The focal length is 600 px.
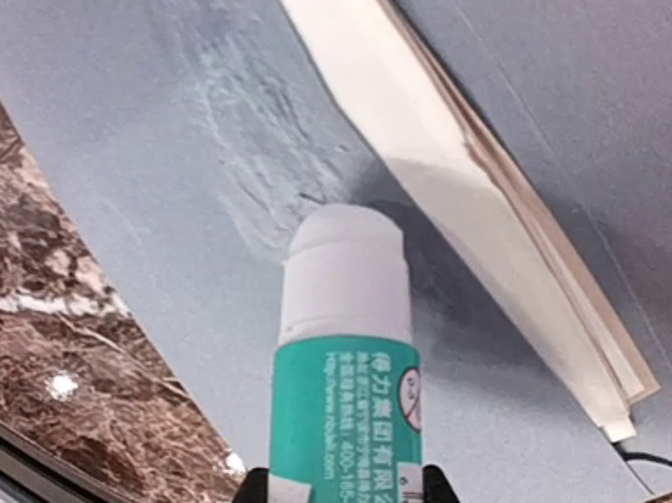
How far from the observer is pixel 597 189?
0.097 meters

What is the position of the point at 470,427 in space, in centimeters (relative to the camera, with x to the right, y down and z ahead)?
(2.9, 3.9, 12.7)

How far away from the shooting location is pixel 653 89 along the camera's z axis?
8.7cm

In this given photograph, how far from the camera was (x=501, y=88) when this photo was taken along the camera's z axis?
3.78 inches

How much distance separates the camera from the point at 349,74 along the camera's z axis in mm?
103

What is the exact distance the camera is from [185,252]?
0.136 metres

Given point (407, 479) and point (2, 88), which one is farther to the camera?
point (2, 88)

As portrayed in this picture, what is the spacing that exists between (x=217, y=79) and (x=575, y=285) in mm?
80

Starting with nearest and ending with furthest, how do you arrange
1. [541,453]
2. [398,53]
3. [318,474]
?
[318,474] < [398,53] < [541,453]

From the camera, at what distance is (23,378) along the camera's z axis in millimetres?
196

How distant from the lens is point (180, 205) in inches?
5.16

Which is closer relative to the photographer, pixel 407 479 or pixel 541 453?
pixel 407 479

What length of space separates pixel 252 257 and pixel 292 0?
0.055m

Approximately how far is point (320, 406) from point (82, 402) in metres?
0.136

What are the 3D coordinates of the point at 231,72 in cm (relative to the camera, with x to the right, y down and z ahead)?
(-2.1, -3.5, 11.2)

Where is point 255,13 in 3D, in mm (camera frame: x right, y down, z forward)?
(-15, -44, 105)

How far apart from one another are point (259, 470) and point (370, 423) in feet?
0.068

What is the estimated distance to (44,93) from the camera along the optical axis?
0.135 metres

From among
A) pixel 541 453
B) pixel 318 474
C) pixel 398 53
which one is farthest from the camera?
pixel 541 453

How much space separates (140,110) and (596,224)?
0.097 m

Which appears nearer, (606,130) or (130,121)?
(606,130)

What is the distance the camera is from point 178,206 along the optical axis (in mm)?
132

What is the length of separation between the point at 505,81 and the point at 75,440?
18.9 centimetres
